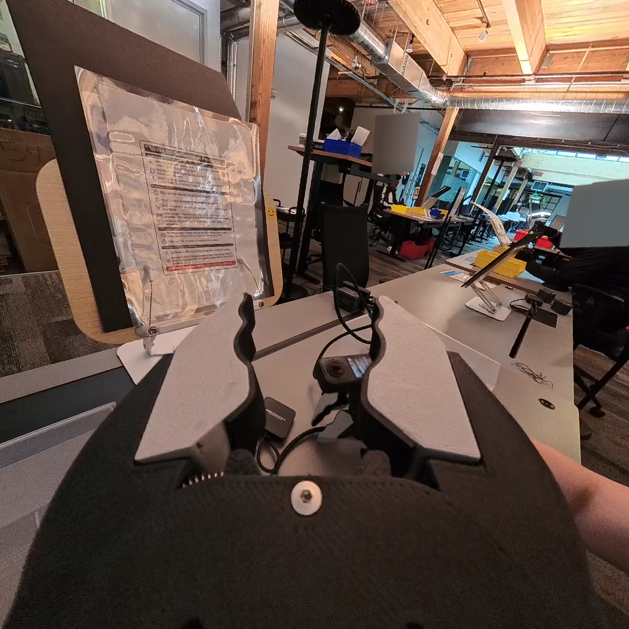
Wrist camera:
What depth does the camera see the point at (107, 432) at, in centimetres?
About 6.5 cm
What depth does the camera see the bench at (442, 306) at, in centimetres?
About 117.9 cm
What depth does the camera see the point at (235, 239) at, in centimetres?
About 47.1 cm
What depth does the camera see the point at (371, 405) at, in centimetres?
About 7.2 cm
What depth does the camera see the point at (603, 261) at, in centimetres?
About 161.7 cm
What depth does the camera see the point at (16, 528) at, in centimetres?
About 27.4 cm
